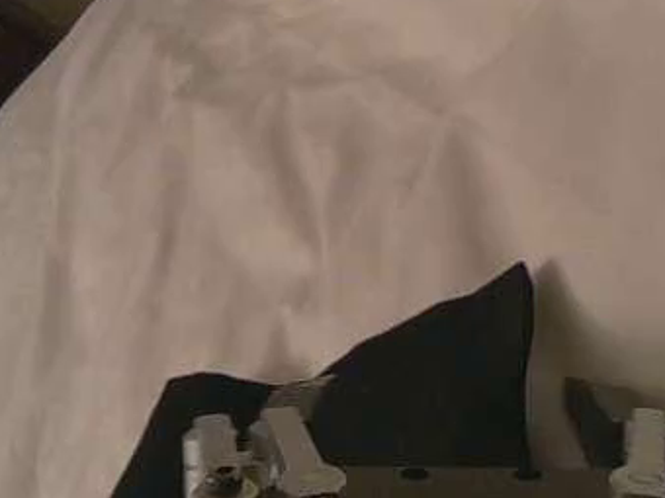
Of the surface at (79, 350) and the surface at (446, 155), the one sitting further away is the surface at (79, 350).
Of the surface at (507, 452) and the surface at (403, 190), the one sitting further away is the surface at (403, 190).
Of the surface at (216, 110) and the surface at (257, 336), the one sitting further away is the surface at (216, 110).
The depth of the surface at (44, 0) is three hundred nine centimetres.
The surface at (44, 0) and the surface at (446, 155) sit about three hundred seventeen centimetres from each other.
